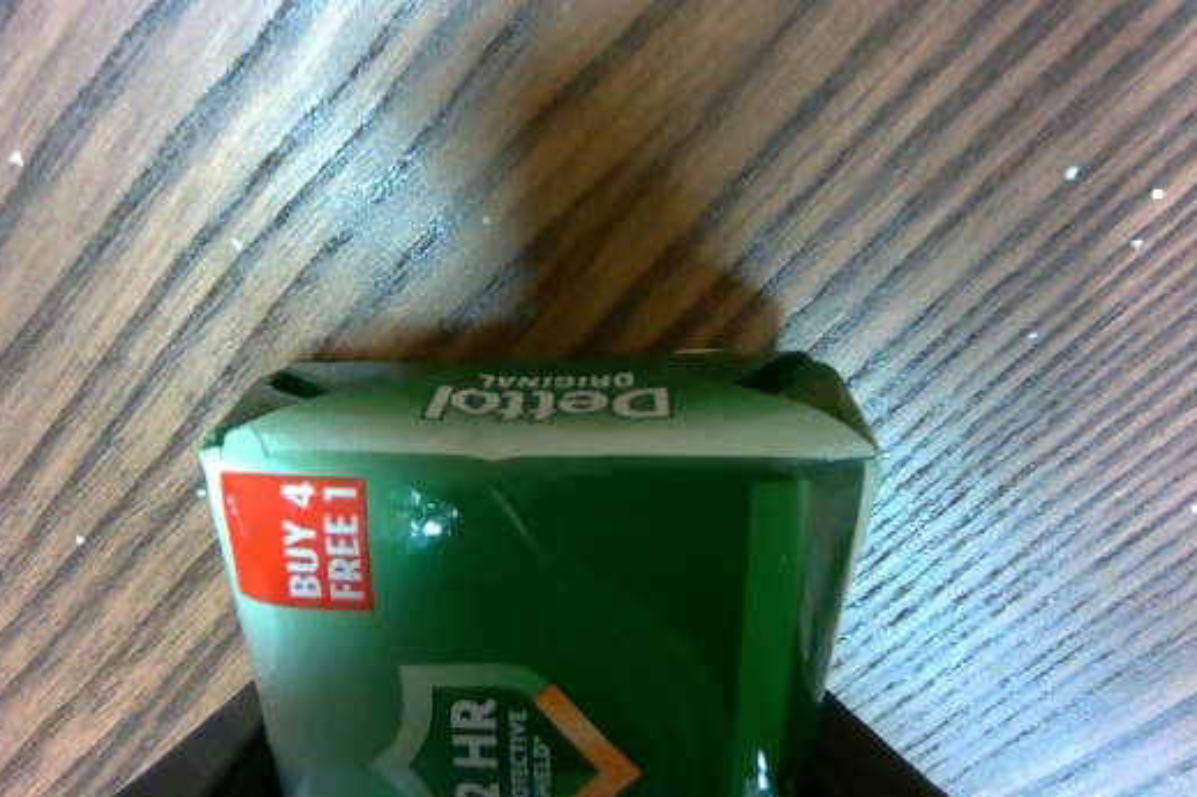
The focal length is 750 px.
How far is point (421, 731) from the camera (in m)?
0.064
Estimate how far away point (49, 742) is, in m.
0.106
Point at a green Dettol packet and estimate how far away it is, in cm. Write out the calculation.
Pixel: (541, 544)
Opposite edges: (237, 602), (845, 588)
Size in pixels = sqrt((845 - 237)^2 + (602 - 588)^2) = 608 px
Actual size: about 4.9 cm
Depth = focal length * actual size / size in pixels = 750 * 4.9 / 608 = 6.0 cm
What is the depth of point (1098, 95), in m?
0.068
